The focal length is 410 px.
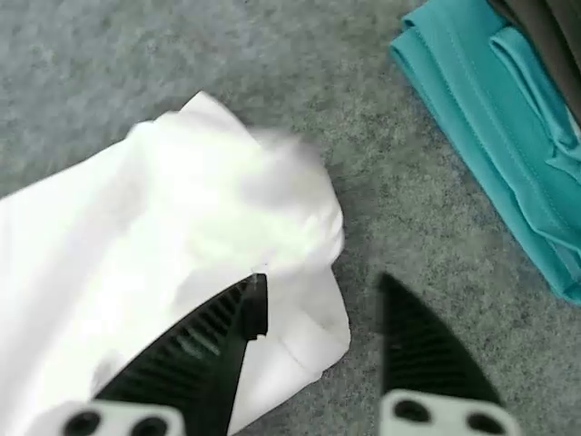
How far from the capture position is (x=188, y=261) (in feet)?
0.529

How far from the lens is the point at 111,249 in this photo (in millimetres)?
170

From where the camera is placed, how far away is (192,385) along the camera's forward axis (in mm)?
85

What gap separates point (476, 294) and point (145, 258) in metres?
0.150

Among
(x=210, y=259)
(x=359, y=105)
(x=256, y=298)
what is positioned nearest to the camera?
(x=256, y=298)

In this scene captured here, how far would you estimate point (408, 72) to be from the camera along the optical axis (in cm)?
18.4

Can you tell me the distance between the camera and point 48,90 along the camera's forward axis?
0.572ft

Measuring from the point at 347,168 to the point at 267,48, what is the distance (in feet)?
0.207

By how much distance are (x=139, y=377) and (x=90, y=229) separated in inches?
3.97

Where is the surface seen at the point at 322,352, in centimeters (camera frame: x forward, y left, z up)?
(17.0, -1.7, -5.7)

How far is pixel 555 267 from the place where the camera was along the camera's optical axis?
188 mm

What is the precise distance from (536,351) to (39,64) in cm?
26.1

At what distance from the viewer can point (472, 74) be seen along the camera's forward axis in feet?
0.593

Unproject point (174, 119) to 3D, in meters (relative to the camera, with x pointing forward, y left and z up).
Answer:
(0.166, 0.042, 0.038)

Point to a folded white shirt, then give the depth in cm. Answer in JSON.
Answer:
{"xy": [164, 209], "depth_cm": 16.6}

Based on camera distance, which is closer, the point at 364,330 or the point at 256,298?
the point at 256,298

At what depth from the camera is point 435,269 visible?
19.2 cm

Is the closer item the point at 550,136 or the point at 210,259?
the point at 210,259
